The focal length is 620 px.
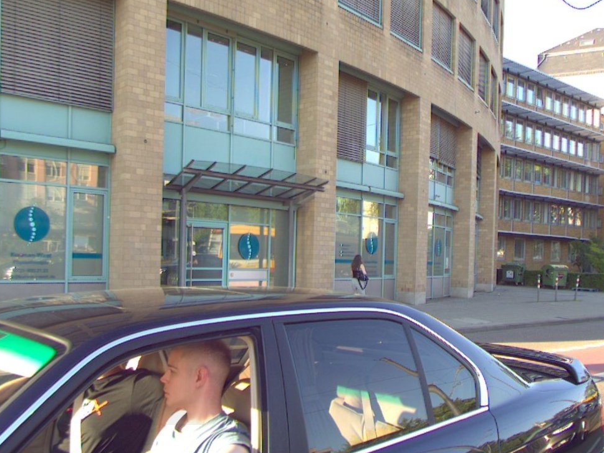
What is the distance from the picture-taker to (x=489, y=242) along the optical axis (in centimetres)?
3046

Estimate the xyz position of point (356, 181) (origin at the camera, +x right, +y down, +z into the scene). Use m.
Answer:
(1.65, -1.31, 18.85)

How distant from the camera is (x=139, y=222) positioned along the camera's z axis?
13024mm

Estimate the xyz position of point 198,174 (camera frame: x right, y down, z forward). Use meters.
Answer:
(-2.24, -1.08, 13.44)

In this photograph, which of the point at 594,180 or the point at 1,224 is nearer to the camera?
the point at 1,224

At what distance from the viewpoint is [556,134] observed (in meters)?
57.8

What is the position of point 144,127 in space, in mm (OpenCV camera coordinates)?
(-3331, -2002, 13164)

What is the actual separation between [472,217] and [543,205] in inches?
1176

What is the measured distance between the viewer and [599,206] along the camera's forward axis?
58948mm

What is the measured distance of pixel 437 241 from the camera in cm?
2416

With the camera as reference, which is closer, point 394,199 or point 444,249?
point 394,199

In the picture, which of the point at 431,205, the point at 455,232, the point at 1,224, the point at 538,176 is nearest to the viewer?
the point at 1,224

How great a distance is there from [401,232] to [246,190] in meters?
7.56

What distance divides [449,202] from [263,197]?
10.9 m

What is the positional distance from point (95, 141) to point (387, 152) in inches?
424

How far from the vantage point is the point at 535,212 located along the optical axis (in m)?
51.3

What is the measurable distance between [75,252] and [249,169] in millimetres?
4960

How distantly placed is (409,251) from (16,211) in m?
12.8

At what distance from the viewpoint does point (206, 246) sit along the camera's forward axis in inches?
637

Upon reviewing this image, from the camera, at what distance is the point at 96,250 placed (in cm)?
1321

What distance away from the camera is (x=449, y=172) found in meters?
25.2

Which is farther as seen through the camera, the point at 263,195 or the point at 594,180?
the point at 594,180

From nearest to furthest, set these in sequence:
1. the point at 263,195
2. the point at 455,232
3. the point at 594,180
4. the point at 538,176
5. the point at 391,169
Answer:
1. the point at 263,195
2. the point at 391,169
3. the point at 455,232
4. the point at 538,176
5. the point at 594,180
